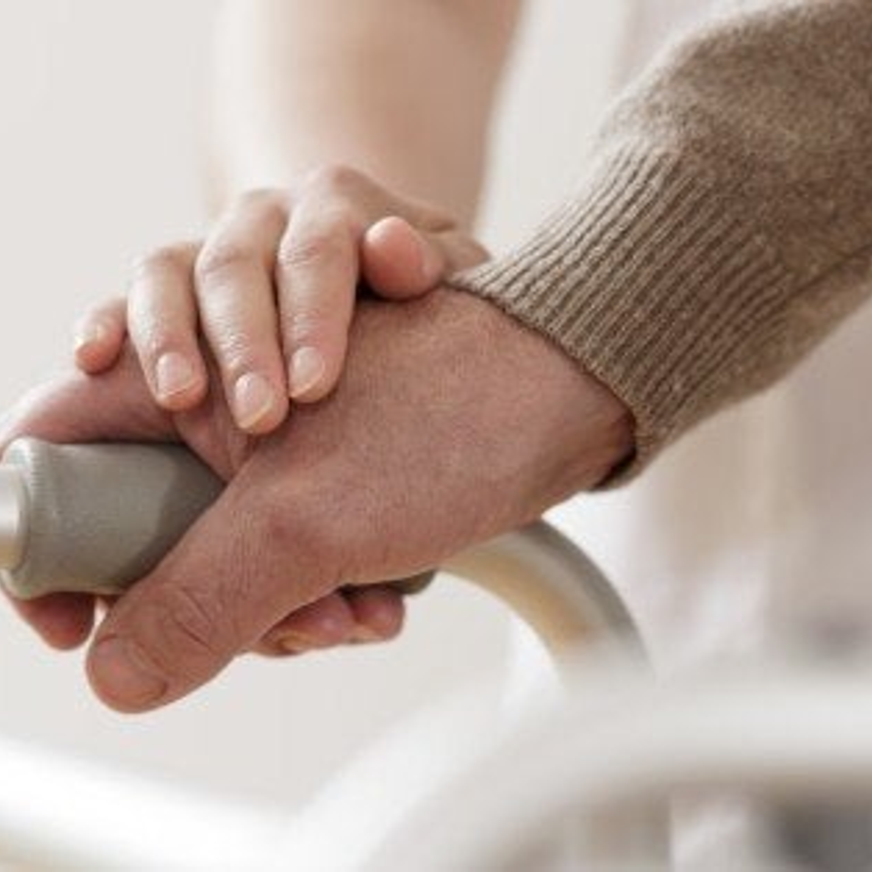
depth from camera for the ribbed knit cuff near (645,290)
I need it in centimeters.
108.2
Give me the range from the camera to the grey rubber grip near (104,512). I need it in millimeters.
1010
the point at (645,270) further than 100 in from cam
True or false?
False
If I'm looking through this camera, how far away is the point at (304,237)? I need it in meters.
1.072
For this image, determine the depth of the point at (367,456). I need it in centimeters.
104.1
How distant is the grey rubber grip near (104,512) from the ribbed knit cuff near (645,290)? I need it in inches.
7.2
